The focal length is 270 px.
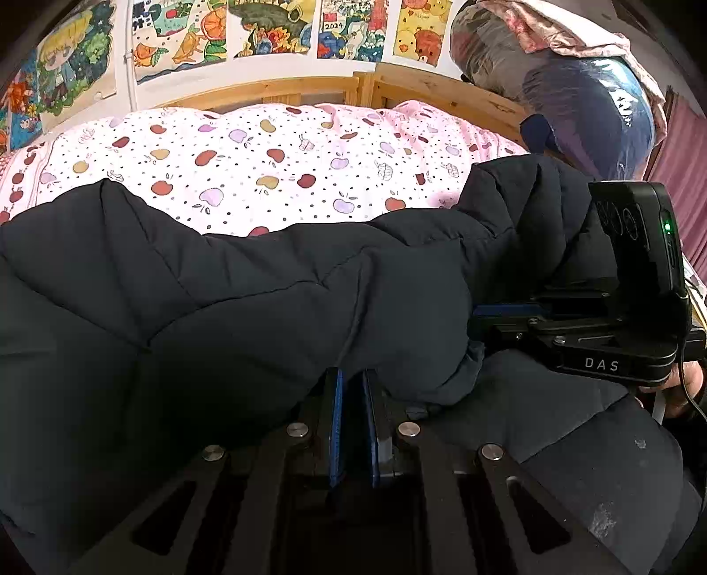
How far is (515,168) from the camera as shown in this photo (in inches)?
7.01

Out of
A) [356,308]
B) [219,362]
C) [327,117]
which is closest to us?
[219,362]

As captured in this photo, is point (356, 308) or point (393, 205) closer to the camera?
point (356, 308)

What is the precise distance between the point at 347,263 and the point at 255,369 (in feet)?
0.20

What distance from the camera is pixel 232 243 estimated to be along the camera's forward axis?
123mm

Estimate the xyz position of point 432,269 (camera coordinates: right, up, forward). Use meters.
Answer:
(0.044, 0.020, 0.138)

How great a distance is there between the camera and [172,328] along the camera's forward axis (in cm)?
10.0

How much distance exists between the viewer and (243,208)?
0.602ft

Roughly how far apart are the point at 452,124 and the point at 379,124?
0.504 ft

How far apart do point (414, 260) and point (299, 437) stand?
0.10 metres

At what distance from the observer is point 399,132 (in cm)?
29.5

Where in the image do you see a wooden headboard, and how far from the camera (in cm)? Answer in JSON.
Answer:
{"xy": [309, 90], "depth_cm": 61.4}

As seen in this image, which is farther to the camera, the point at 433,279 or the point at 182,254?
the point at 433,279

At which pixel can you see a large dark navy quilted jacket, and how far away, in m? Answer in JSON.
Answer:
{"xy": [248, 304], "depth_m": 0.108}

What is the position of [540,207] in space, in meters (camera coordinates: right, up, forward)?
(0.155, 0.082, 0.170)

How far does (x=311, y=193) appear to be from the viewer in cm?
21.3

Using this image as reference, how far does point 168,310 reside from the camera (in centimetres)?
10.3

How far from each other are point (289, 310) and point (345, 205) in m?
0.14

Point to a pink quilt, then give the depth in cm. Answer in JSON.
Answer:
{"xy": [264, 168], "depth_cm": 20.8}

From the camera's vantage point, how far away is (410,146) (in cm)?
28.1
